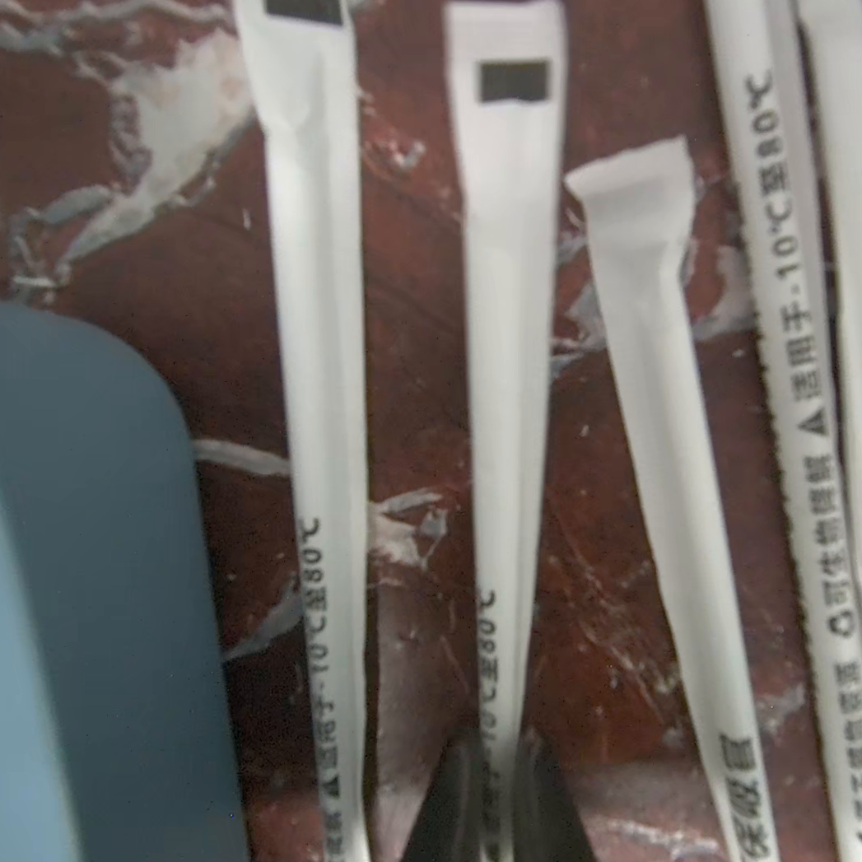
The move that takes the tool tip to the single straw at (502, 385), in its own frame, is 0.1cm to the right, 5.7cm up and 1.7cm forward.
